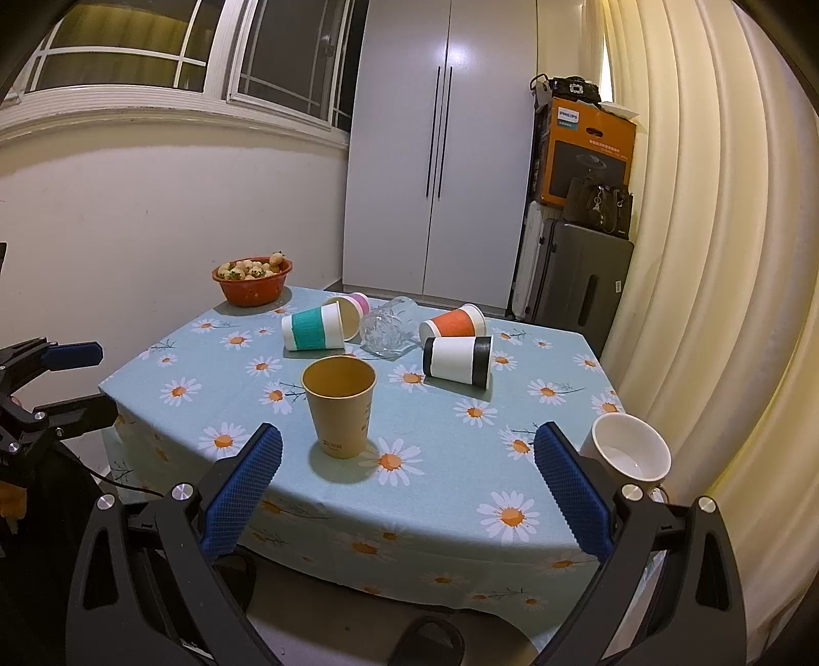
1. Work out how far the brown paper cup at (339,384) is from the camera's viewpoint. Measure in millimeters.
312 mm.
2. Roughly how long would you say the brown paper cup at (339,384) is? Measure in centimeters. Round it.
10 cm.
